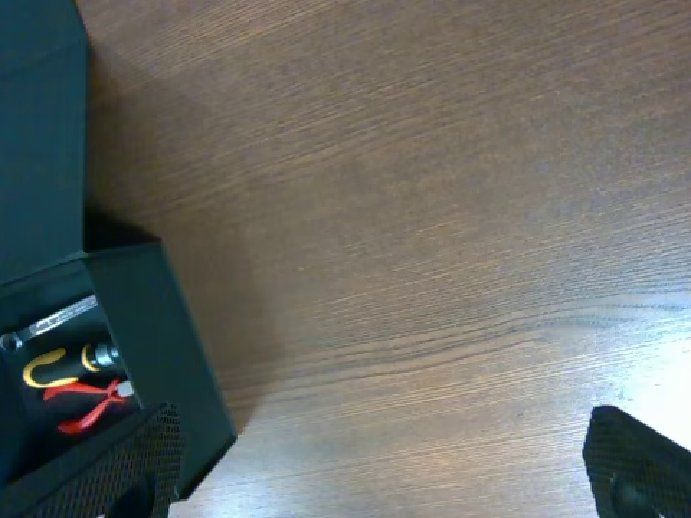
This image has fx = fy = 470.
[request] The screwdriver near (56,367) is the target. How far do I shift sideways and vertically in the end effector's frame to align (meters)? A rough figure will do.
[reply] left: 0.27 metres; down: 0.17 metres
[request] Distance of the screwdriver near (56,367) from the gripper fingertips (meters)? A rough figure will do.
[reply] roughly 0.40 metres
